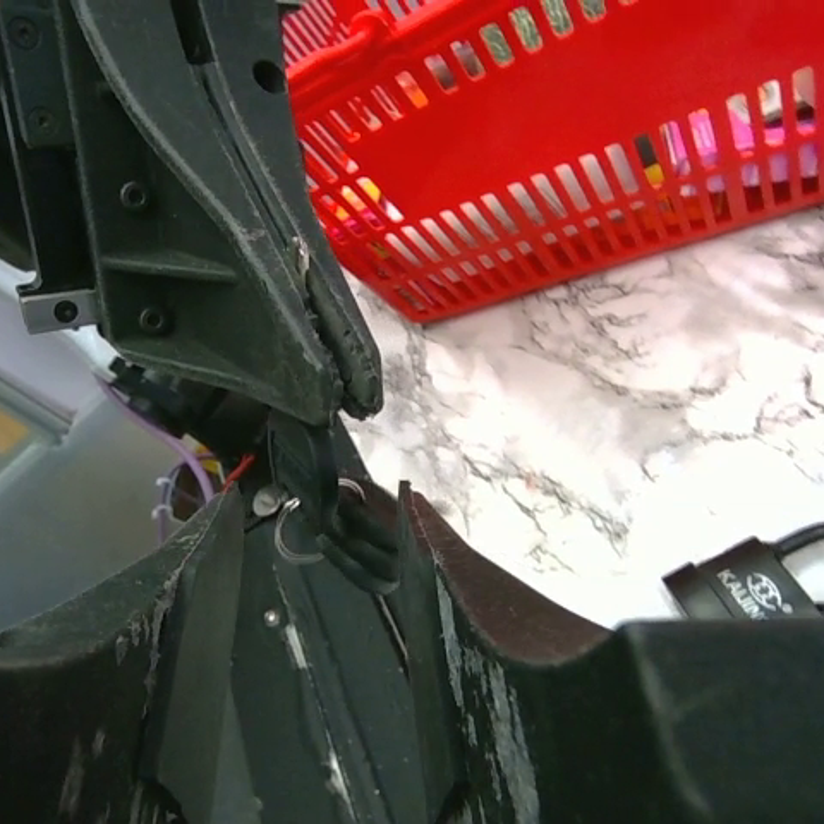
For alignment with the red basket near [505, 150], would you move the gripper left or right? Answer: Right
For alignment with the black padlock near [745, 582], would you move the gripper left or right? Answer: Right
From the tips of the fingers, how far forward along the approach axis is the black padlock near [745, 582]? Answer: 55 millimetres
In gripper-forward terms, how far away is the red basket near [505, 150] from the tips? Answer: 287 millimetres
